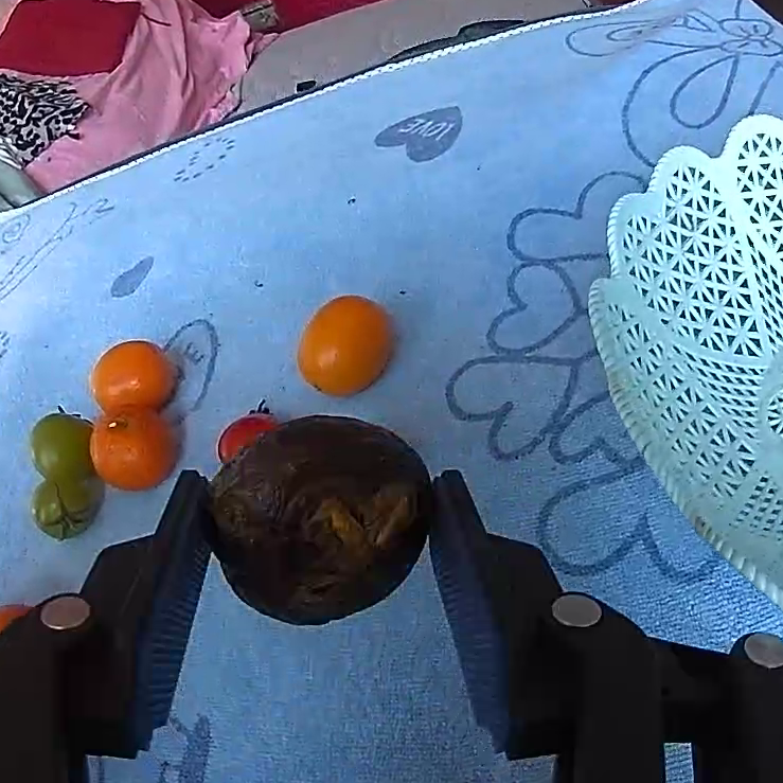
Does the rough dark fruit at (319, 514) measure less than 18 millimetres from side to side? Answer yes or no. No.
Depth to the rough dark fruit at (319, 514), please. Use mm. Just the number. 105
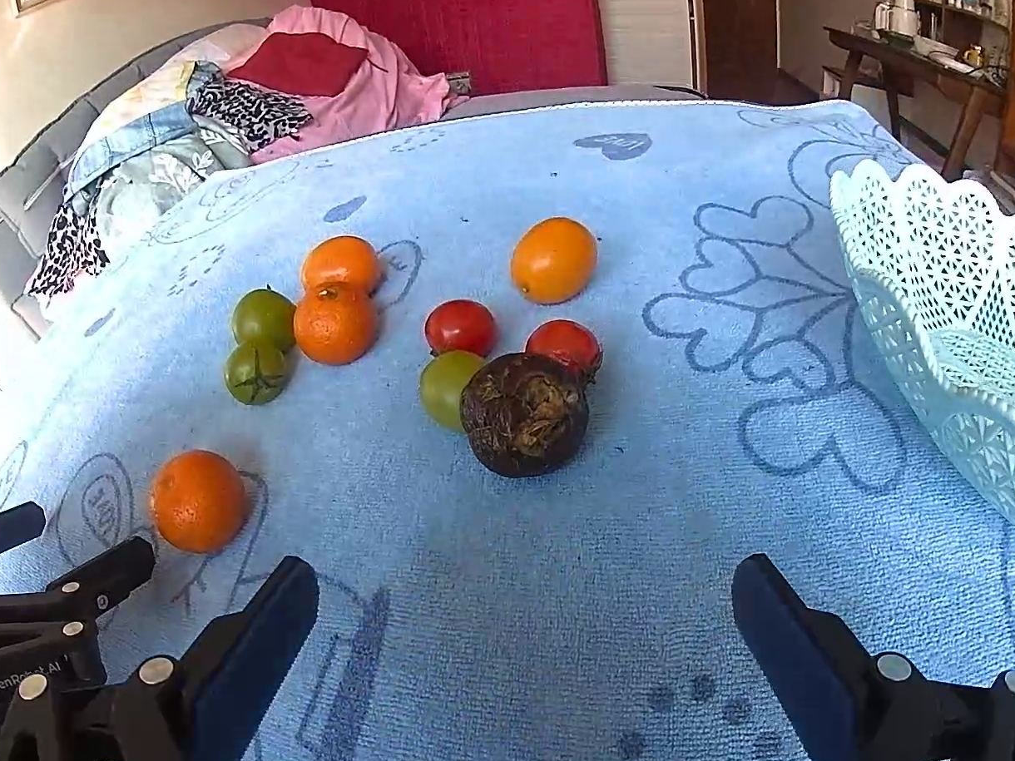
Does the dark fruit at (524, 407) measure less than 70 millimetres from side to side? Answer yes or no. Yes.
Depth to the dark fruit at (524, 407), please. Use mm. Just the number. 151
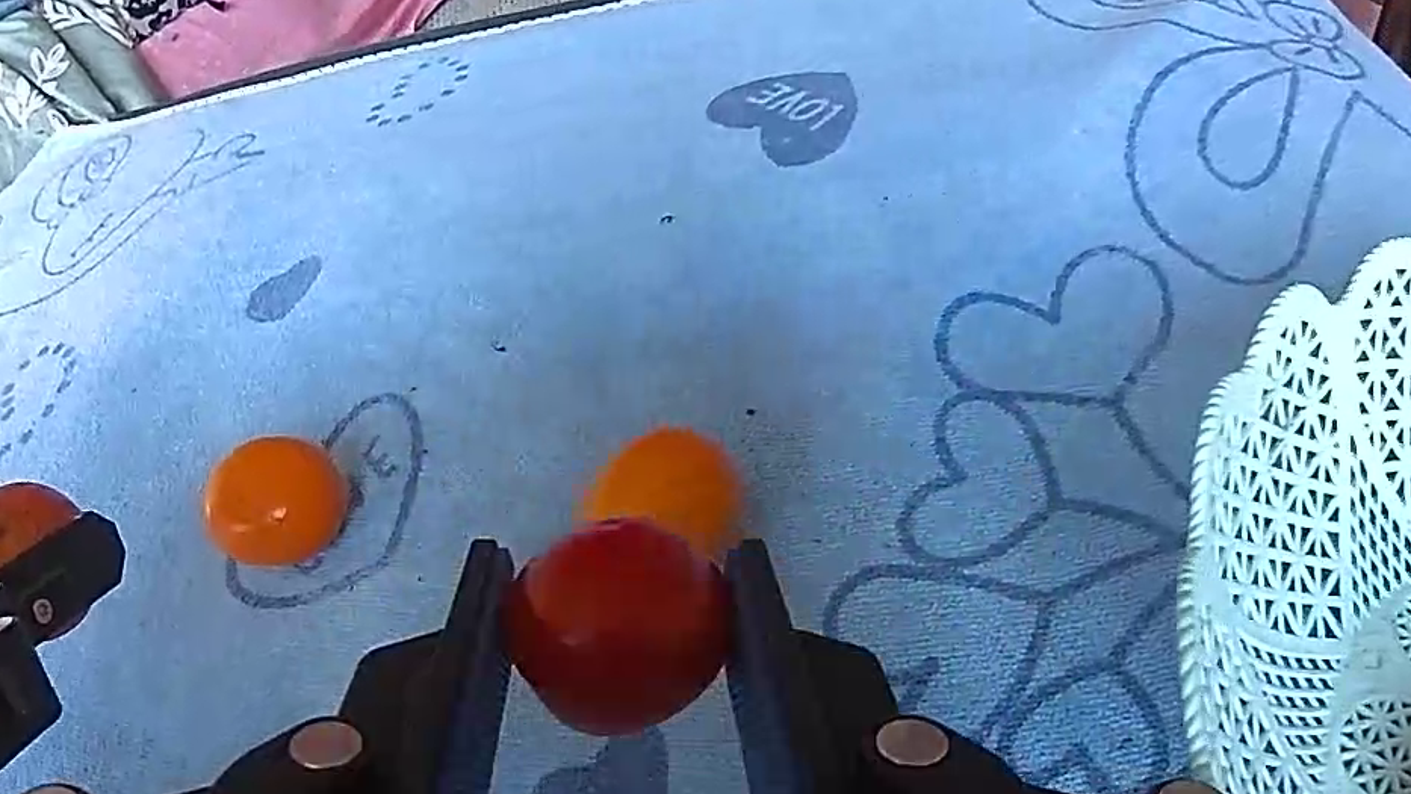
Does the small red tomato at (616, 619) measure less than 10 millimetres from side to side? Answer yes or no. No.
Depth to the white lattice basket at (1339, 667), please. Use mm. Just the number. 143
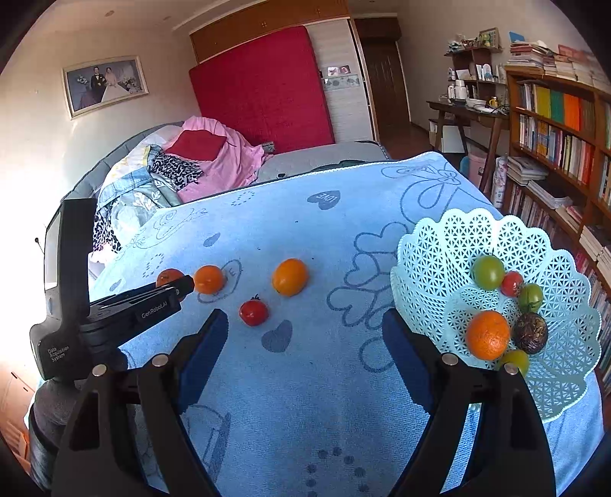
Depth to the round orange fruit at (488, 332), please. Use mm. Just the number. 120
